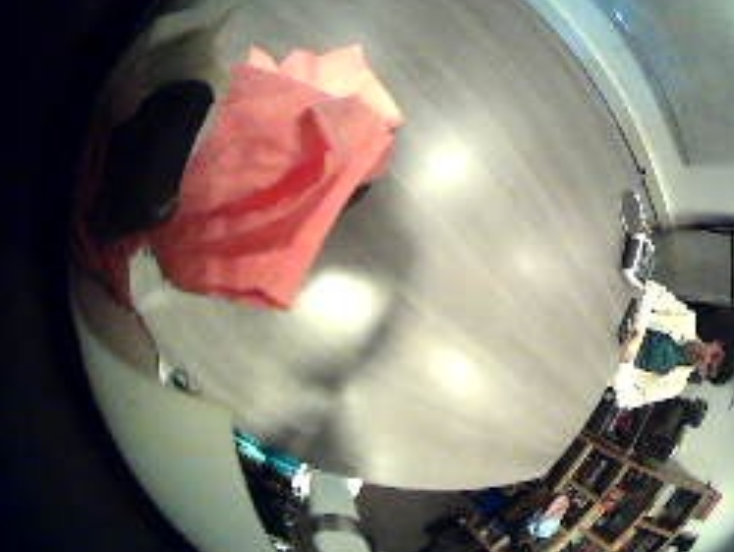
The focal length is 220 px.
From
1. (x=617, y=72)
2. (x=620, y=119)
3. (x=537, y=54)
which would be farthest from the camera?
(x=620, y=119)

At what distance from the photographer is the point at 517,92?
0.28 meters

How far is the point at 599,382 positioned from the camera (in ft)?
1.22

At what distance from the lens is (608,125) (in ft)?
0.96

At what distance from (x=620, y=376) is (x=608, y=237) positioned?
2.682ft

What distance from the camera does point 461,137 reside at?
0.29 metres

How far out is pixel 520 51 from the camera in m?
0.27

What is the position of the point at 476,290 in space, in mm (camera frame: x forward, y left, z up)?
(316, -165, -26)

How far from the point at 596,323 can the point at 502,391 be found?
13.00 inches

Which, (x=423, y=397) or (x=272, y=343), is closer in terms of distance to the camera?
(x=272, y=343)

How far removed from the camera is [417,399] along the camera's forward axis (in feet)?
1.07

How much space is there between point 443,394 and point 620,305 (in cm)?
59.9

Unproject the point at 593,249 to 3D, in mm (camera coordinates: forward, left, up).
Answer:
(325, -515, 51)

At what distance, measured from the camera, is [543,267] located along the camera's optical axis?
319mm

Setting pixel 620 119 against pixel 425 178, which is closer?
pixel 425 178

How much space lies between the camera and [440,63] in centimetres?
27.3

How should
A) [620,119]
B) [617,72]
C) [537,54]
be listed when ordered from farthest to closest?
[620,119] → [617,72] → [537,54]

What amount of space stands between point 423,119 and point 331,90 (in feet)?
0.47

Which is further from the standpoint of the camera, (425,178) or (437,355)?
(437,355)

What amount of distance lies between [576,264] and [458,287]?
30.3cm

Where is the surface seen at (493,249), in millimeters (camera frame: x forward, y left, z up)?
(310, -198, 41)

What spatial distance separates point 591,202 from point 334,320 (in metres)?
0.60

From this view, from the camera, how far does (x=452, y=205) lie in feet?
0.98
